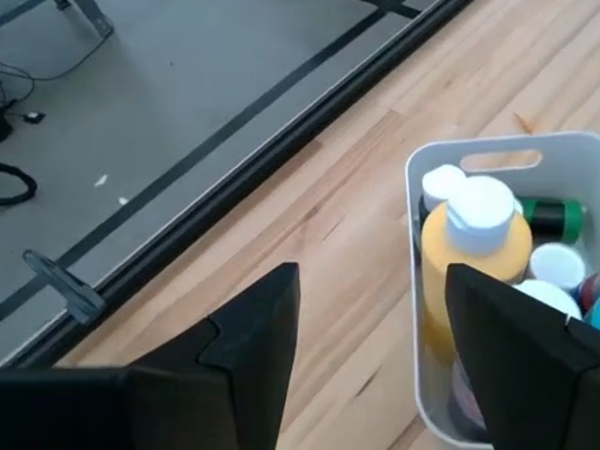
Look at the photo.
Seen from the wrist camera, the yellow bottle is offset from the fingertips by 46 millimeters right.
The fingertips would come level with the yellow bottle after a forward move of 66 millimeters.
